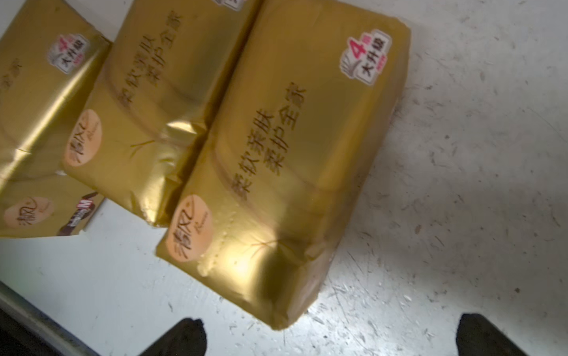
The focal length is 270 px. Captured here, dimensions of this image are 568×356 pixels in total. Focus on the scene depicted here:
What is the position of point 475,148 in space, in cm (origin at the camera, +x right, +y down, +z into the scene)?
(13.4, -1.9, 16.8)

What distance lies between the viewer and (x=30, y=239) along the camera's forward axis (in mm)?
288

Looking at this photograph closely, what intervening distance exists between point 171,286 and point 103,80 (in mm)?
148

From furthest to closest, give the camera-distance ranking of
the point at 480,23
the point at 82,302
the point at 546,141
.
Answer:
1. the point at 82,302
2. the point at 480,23
3. the point at 546,141

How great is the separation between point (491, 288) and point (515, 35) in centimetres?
16.6

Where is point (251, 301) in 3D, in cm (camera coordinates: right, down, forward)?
(-1.5, 5.7, 13.4)

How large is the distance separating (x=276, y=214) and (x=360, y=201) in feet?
0.272

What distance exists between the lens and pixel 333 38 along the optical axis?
0.443ft

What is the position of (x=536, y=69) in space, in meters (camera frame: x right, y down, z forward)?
(0.175, -0.071, 0.161)

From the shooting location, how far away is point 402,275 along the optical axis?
174 mm

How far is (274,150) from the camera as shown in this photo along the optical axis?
136 millimetres

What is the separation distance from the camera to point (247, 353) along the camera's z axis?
203 millimetres

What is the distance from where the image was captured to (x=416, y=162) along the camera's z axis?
0.180m

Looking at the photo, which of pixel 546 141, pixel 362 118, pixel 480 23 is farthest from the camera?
pixel 480 23

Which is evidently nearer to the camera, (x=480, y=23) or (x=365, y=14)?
(x=365, y=14)

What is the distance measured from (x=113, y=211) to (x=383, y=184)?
0.237 m

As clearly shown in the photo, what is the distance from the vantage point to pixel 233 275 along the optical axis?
13.4 centimetres

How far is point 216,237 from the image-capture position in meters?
0.138

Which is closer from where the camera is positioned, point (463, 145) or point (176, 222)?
point (176, 222)

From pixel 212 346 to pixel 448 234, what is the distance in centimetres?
19.3

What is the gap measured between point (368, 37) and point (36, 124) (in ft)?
0.702

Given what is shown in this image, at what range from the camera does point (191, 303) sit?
225 millimetres
